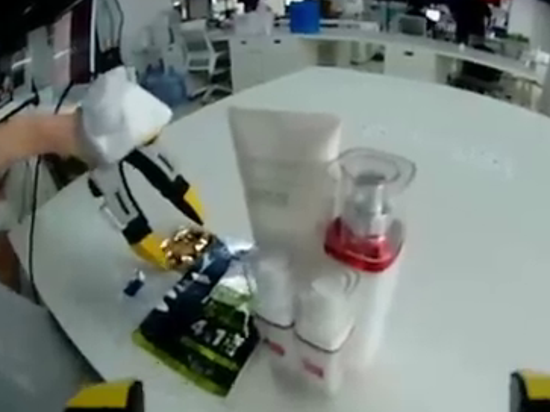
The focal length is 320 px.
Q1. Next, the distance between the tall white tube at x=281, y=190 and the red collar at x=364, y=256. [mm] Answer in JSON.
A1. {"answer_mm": 55}

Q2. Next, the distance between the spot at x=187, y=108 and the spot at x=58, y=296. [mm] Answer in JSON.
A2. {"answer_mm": 3252}

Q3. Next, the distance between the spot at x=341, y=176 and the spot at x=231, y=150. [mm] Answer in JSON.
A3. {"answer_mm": 445}

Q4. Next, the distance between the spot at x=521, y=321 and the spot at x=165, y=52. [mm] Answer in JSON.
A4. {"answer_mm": 4196}

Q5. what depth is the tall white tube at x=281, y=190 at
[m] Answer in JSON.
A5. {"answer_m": 0.166}

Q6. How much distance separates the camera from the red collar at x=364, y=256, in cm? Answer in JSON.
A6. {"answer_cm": 15.0}

